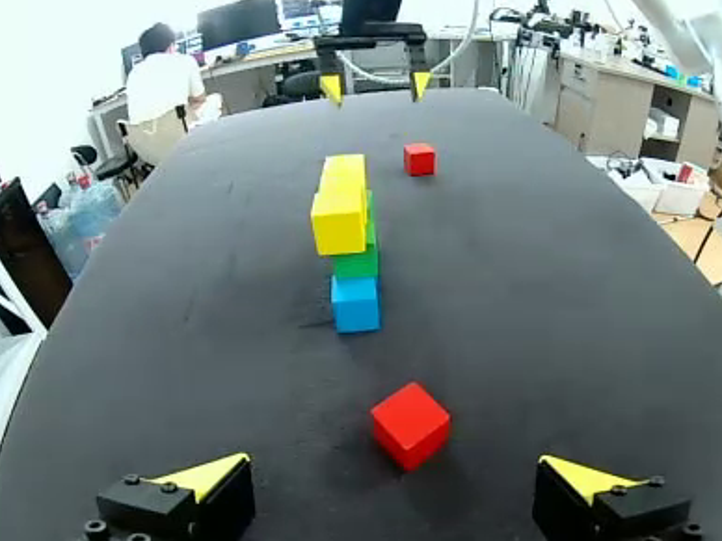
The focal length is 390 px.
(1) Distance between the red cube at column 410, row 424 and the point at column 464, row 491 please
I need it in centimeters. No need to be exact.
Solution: ~5 centimeters
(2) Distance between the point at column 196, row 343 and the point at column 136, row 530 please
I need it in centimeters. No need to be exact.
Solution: ~24 centimeters
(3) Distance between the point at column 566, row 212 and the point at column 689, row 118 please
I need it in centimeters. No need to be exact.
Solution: ~226 centimeters
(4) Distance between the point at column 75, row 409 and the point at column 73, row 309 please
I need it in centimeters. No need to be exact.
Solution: ~14 centimeters
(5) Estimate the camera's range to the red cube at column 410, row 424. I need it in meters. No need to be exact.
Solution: About 0.18 meters from the camera.
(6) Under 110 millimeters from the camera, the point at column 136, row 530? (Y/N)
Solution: Y
